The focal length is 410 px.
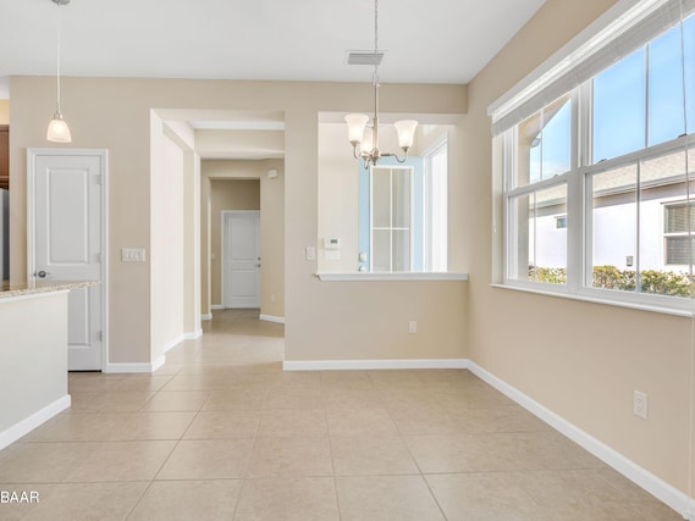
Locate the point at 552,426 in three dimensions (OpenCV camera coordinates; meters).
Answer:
(1.30, 1.05, 2.68)

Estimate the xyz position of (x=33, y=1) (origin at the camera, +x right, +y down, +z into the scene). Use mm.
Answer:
(-2057, -1696, 2629)

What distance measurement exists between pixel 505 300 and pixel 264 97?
2.82 meters

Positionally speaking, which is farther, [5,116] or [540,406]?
[5,116]

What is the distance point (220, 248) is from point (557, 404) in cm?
676

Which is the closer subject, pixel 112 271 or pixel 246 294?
pixel 112 271

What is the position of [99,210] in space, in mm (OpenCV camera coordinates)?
(-2291, -462, 3730)

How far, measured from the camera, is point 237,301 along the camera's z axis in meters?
8.24

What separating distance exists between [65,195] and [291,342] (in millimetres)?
2486

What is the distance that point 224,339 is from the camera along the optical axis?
5283 millimetres

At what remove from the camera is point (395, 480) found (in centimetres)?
203

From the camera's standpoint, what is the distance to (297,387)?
135 inches

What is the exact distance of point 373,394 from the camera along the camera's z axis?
3.26 metres

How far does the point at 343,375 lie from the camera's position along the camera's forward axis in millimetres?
3795

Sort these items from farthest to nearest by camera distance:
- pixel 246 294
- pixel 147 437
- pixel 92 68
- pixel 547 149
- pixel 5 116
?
pixel 246 294
pixel 5 116
pixel 92 68
pixel 547 149
pixel 147 437

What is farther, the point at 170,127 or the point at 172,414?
the point at 170,127

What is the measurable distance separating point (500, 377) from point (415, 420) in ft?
3.32

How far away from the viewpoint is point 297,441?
2.42m

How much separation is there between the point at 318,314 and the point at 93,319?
2.09 metres

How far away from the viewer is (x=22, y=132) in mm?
3678

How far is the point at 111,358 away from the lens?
3.78 meters

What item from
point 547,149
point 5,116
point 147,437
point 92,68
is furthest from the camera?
point 5,116

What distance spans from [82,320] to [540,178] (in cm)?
406
